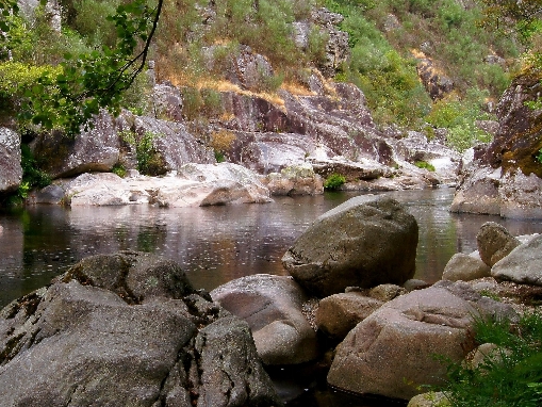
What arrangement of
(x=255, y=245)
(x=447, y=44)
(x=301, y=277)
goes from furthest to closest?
(x=447, y=44) → (x=255, y=245) → (x=301, y=277)

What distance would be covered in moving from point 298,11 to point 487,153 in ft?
108

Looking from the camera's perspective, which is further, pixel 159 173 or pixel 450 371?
pixel 159 173

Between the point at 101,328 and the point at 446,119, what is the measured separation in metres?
54.1

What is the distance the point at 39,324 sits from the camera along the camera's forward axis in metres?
3.25

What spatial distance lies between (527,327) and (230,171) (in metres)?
25.2

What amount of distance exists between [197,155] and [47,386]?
31891mm

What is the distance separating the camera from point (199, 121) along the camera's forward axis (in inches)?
1508

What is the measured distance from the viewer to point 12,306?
3.53 m

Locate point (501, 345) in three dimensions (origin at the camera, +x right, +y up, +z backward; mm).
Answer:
(1743, -1092, -5384)

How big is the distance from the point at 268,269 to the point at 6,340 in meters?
9.39

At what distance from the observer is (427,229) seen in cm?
1818

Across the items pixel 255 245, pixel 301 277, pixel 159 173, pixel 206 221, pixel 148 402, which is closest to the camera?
pixel 148 402

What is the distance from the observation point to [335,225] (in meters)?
8.89

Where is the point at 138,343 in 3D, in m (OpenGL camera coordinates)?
(-0.60, -0.63, -2.98)

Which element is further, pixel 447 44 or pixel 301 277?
pixel 447 44

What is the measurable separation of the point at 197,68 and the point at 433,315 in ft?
121

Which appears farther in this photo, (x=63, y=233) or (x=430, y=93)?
(x=430, y=93)

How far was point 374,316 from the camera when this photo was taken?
654 cm

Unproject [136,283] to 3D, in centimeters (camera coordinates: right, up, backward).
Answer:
(-73, -44, -359)

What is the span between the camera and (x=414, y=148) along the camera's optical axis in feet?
156

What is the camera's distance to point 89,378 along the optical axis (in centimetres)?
278

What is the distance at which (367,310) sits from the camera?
7608 millimetres
